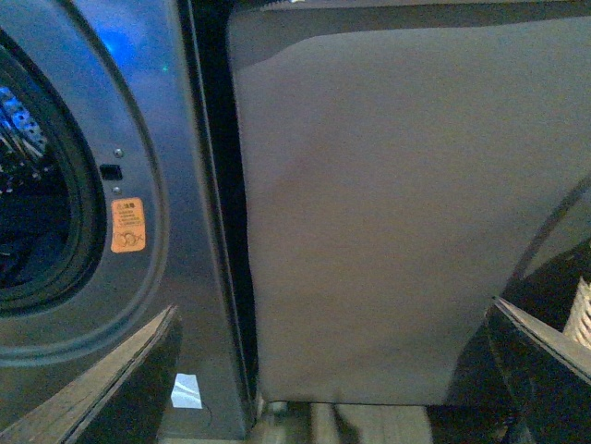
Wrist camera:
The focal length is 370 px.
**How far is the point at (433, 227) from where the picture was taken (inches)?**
12.9 in.

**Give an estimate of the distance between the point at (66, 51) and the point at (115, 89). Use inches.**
1.5 in.

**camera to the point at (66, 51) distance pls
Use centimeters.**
25.7 cm.

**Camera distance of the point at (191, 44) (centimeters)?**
25.8 cm.

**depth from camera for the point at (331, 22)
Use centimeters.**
25.0 cm.

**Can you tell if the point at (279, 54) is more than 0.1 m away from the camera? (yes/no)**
Yes.

